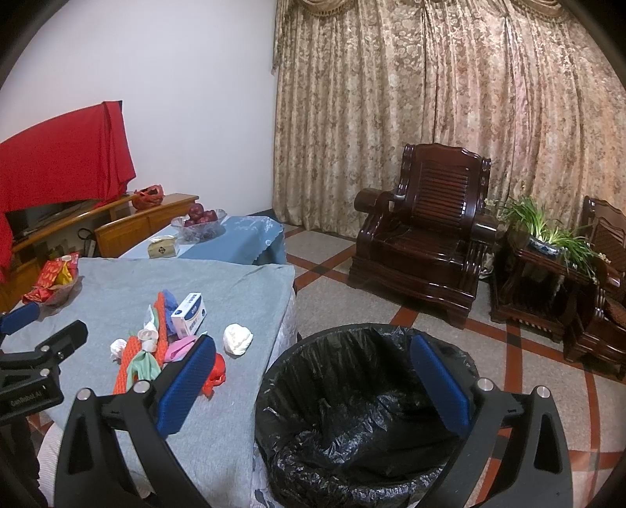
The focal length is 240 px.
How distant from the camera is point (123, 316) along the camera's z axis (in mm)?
479

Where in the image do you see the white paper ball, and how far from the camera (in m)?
(238,338), 0.409 m

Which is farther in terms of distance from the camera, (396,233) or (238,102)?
(238,102)

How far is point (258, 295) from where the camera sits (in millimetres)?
595

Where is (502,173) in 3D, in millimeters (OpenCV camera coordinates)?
(1459, -718, 1315)

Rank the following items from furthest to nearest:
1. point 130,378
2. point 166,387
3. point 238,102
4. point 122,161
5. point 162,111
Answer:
point 238,102
point 162,111
point 122,161
point 130,378
point 166,387

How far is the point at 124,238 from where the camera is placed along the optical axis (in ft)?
3.932

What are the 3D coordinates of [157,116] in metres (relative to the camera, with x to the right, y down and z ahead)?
(-1.285, -1.240, 1.386)

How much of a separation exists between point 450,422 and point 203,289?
0.648 meters

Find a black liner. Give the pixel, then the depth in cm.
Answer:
(352, 410), 41.6 cm

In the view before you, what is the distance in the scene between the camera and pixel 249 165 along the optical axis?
2.407 metres

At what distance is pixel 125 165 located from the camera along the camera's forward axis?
1.110 metres

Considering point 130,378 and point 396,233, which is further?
point 396,233

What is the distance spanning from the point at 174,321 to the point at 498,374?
4.313ft

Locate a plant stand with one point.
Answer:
(536, 262)

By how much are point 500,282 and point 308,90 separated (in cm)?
250.9

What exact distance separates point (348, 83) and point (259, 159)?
4.225ft

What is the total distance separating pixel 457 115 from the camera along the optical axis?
53.30 inches

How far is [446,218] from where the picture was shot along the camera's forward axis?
5.063 feet

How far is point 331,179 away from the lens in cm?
232.7
